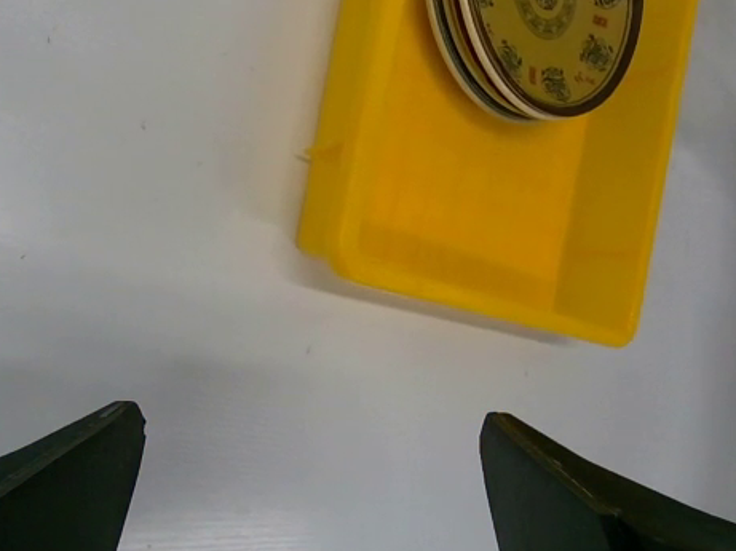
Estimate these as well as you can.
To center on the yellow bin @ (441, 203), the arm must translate right.
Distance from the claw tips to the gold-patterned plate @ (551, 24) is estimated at 0.330 meters.
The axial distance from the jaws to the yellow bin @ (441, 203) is 0.229 meters.
